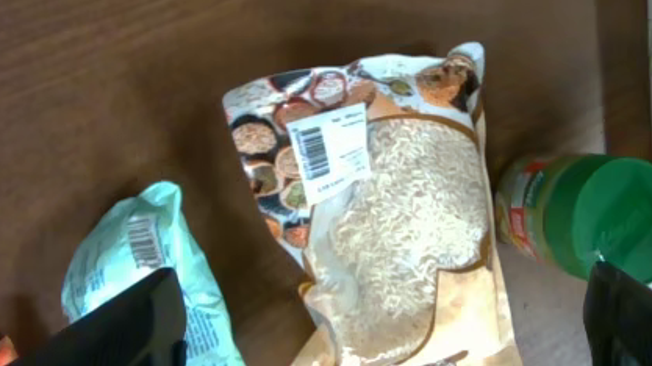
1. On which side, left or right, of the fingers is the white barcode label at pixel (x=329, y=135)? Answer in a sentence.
Measured against the claw, the white barcode label at pixel (x=329, y=135) lies left.
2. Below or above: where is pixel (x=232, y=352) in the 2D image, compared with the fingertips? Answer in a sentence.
In the 2D image, pixel (x=232, y=352) is below the fingertips.
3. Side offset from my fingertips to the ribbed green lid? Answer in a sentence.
The horizontal offset in the image from the tool tip to the ribbed green lid is 11.0 cm right.
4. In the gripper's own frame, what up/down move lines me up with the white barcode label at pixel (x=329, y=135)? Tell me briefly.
The gripper should go 4.8 cm down.
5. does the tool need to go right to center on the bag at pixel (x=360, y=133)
no
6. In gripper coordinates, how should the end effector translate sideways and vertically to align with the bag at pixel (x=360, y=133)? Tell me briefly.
Go 1.4 cm left and 5.5 cm down.
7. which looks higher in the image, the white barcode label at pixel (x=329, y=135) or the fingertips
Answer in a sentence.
The white barcode label at pixel (x=329, y=135) is higher in the image.
